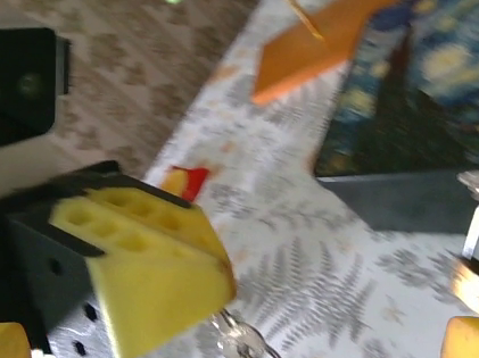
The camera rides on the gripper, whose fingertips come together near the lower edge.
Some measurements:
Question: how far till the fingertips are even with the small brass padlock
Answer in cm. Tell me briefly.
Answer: 14.4 cm forward.

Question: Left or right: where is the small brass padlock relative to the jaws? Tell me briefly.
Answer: Hmm, right.

